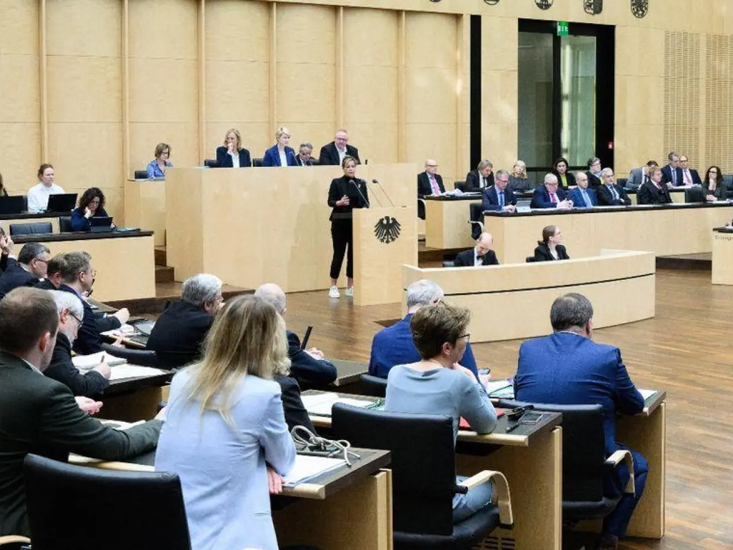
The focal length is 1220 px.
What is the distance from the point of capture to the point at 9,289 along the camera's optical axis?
7.25 m

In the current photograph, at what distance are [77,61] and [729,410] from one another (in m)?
9.90

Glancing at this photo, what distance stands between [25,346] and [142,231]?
28.8 feet

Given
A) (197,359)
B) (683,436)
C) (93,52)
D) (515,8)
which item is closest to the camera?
(197,359)

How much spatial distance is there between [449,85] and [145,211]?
19.1ft

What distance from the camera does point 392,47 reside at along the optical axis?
1759 centimetres

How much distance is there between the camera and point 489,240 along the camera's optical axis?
35.5ft

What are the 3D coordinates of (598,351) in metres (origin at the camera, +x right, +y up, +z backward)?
(0.94, -0.31, -4.88)

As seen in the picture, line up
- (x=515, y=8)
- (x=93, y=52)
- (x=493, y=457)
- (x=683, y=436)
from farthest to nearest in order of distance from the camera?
(x=515, y=8) > (x=93, y=52) > (x=683, y=436) > (x=493, y=457)

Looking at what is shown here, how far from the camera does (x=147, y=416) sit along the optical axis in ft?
19.2

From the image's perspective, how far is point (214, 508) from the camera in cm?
336

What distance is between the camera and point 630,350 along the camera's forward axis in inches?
399

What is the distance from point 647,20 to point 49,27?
1044cm

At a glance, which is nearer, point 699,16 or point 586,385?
point 586,385

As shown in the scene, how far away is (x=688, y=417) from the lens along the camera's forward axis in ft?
25.0

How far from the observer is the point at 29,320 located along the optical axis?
3.48 meters

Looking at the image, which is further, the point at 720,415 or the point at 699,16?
the point at 699,16

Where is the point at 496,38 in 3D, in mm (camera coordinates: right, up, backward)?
(1999, 3645, -18705)

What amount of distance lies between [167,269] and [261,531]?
10295 mm

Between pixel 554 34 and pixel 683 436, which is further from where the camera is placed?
pixel 554 34

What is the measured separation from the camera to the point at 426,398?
4.21m

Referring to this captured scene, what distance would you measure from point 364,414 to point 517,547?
3.43ft

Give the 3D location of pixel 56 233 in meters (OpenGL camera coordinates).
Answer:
(-3.13, 0.42, -12.37)
